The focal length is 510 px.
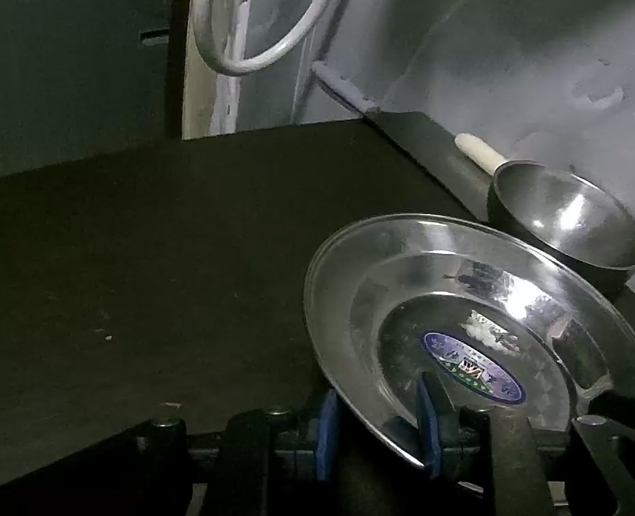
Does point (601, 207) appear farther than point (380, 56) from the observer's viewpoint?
No

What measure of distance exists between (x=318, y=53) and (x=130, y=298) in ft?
1.579

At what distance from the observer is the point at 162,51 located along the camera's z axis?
0.938 meters

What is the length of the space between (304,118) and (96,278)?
0.495m

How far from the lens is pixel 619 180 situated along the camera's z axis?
1.147 feet

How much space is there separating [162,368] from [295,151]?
0.232 meters

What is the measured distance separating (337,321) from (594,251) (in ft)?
0.853

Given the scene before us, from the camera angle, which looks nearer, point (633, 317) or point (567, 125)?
point (633, 317)

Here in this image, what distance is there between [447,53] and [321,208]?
22.9cm

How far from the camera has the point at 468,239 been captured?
0.218 m

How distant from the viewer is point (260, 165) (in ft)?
1.296

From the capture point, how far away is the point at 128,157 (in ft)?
1.237

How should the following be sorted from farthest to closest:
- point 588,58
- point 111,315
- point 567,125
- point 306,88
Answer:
point 306,88 → point 567,125 → point 588,58 → point 111,315

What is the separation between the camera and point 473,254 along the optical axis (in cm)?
21.7

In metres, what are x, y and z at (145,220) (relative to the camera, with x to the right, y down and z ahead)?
(-0.114, -0.024, 0.326)

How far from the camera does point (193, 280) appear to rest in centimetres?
29.4

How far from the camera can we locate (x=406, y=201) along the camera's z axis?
393 millimetres

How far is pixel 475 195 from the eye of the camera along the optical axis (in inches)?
16.20

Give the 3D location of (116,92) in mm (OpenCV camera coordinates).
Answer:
(-411, -329, 945)

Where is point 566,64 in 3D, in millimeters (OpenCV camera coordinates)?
(199, -159, 361)

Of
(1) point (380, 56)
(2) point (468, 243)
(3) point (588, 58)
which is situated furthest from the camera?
(1) point (380, 56)

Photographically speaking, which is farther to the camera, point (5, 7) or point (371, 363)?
point (5, 7)

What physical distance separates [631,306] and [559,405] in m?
0.219
